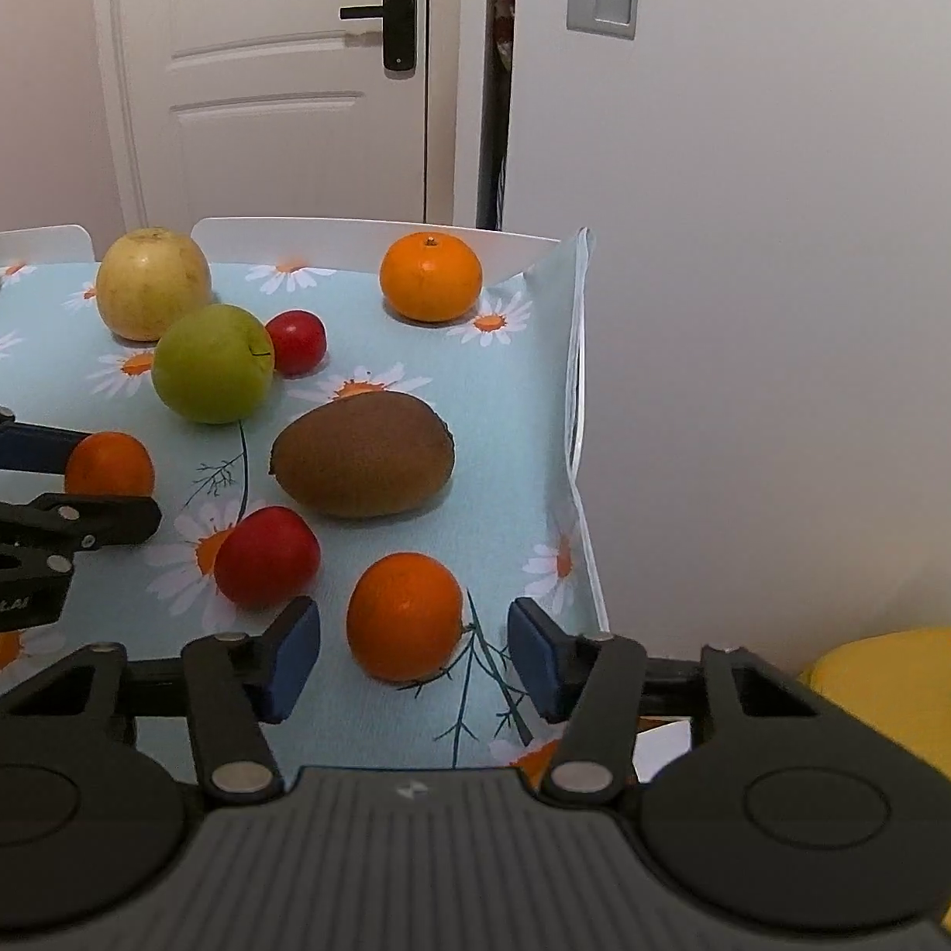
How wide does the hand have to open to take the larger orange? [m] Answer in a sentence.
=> The width across the larger orange works out to 0.059 m.
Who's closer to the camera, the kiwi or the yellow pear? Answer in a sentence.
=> In the comparison between the kiwi and the yellow pear, the closer to the camera is the kiwi.
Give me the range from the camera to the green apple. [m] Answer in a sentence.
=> The distance between the lens and the green apple is 0.229 m.
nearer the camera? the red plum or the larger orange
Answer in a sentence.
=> Between the red plum and the larger orange, the one that comes first in depth is the red plum.
